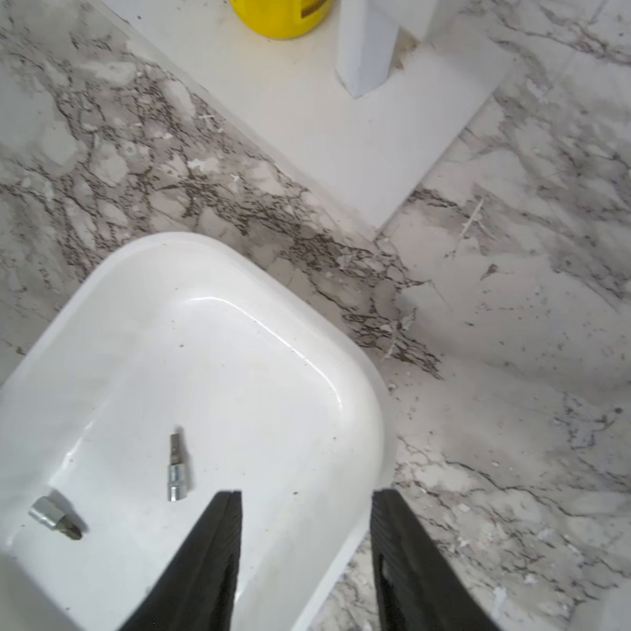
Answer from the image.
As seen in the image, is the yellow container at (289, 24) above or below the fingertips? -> above
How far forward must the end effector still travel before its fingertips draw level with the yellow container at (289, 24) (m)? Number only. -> 0.215
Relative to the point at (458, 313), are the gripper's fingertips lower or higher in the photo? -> lower
